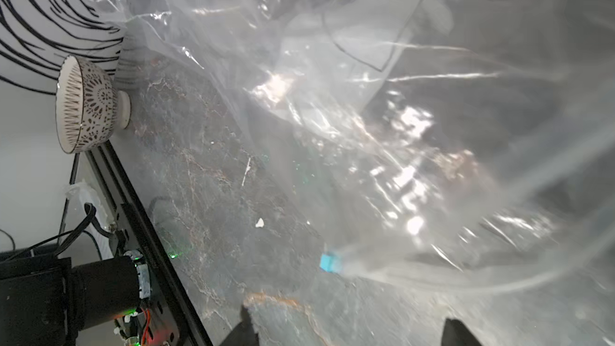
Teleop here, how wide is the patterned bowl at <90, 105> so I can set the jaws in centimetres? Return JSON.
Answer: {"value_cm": 10}
